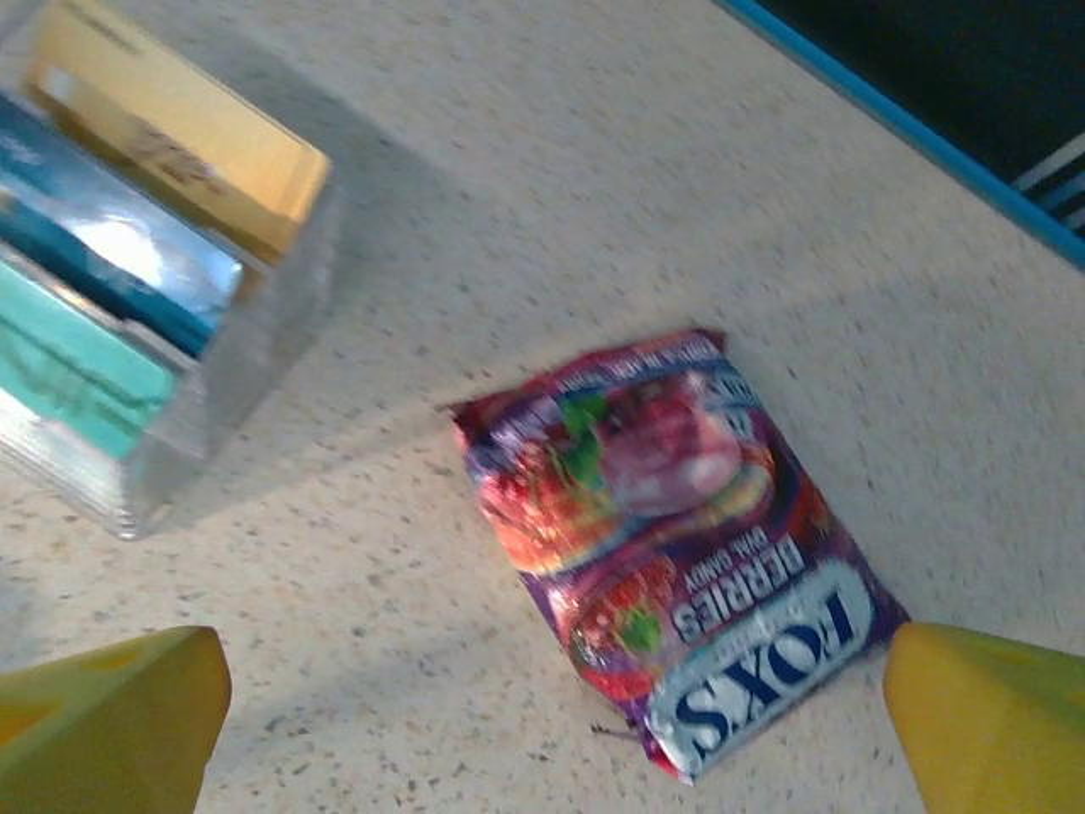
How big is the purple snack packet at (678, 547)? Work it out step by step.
Real size ≈ 13.6 cm
Edge pixels: (559, 366), (785, 709)
Apparent size = sqrt((785 - 559)^2 + (709 - 366)^2) = 411 px
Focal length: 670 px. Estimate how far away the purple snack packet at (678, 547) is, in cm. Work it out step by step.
Depth = focal length * real size / apparent size = 670 * 13.6 / 411 = 22.2 cm
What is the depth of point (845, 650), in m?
0.225
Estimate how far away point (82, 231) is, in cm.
19.0
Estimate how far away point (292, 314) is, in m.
0.220
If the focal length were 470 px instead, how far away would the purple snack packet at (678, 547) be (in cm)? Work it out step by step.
Depth = focal length * real size / apparent size = 470 * 13.6 / 411 = 15.6 cm
